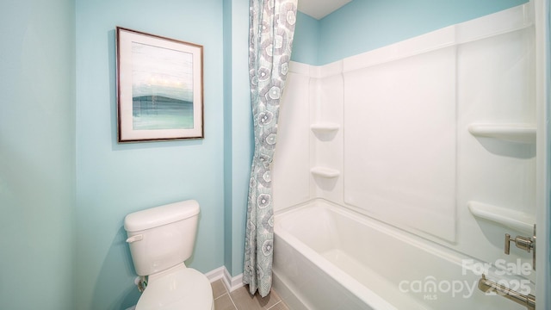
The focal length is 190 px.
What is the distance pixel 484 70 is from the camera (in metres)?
1.12

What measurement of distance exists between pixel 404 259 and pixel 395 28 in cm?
177

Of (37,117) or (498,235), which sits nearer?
(37,117)

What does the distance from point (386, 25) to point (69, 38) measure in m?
2.10

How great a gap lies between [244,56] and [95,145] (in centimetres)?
117

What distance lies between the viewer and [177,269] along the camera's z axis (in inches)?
51.0

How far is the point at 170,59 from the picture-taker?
4.45ft

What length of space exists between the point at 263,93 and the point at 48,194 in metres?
1.21

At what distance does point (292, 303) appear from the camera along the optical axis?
1.42 m

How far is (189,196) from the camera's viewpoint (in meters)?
1.54

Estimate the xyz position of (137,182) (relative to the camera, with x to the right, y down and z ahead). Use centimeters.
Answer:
(-94, 19, 133)

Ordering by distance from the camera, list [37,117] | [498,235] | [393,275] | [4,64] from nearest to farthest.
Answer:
[4,64] → [37,117] → [498,235] → [393,275]

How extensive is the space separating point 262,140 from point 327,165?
3.14ft

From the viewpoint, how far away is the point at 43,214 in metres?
0.78

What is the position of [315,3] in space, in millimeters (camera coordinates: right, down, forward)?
(380, -1442, 1846)

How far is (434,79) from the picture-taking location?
4.28 feet

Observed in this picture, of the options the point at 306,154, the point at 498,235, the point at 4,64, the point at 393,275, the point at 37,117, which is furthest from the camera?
the point at 306,154

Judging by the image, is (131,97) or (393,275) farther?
(393,275)

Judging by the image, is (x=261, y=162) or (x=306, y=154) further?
(x=306, y=154)

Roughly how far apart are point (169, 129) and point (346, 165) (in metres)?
1.57

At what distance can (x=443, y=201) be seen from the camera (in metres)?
1.30

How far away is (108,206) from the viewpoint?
1.25 meters

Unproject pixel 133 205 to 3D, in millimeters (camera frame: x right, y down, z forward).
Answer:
(-969, 342, 1322)
